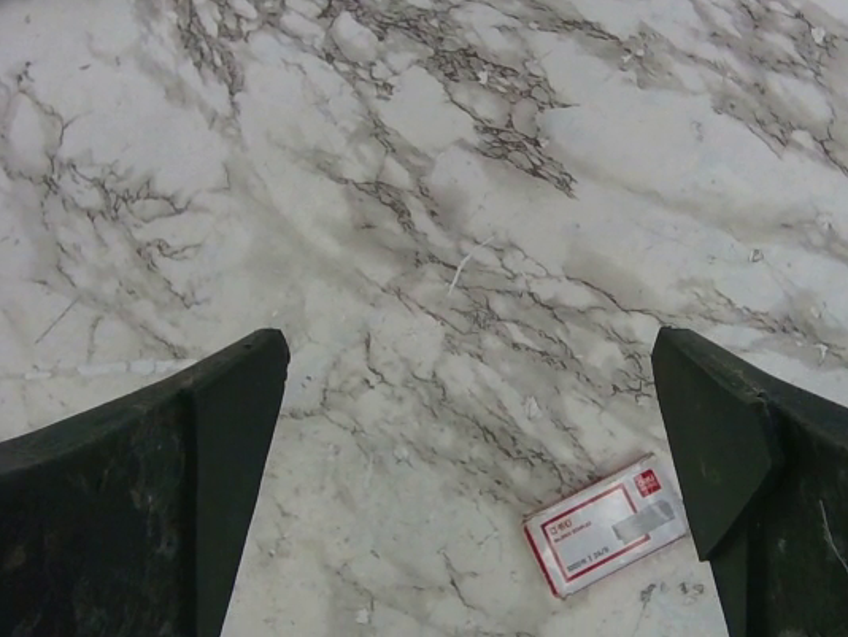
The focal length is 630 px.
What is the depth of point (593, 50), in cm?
37.4
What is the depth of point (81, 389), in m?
0.318
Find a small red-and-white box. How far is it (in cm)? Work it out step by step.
Location: (585, 537)
Opposite edges: (586, 488), (625, 564)
Apparent size = √((625 - 586)² + (564 - 488)²) = 85 px
Real size ≈ 3.6 cm
Distance = focal length × real size / apparent size = 630 × 3.6 / 85 = 26.7 cm
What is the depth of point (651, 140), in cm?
35.5
